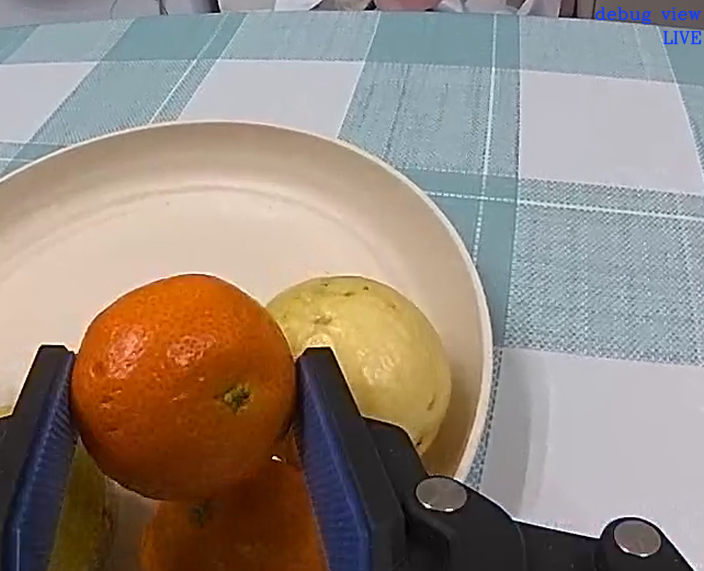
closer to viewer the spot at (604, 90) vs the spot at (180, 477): The spot at (180, 477)
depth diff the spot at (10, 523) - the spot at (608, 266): -13.9 cm
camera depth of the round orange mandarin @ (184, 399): 10.2 cm
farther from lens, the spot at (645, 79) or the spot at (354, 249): The spot at (645, 79)
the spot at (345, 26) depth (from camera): 33.1 cm
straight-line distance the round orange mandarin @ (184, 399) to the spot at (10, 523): 3.6 cm
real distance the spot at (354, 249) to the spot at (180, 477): 11.8 cm
